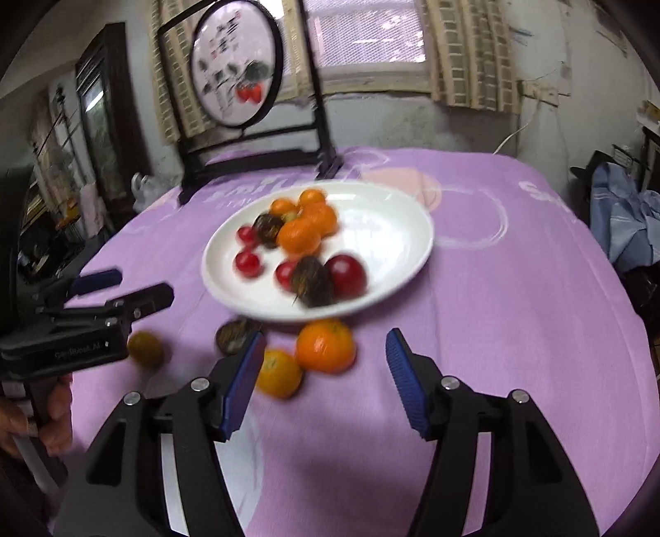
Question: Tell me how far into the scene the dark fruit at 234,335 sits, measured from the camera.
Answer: 7.6 in

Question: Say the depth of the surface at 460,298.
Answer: 8.1 in

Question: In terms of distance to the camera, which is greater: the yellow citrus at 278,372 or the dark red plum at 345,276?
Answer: The dark red plum

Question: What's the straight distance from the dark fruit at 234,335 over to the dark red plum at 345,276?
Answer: 4.0 in

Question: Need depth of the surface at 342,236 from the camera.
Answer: 11.8 in

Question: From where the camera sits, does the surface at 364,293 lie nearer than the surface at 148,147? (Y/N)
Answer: Y

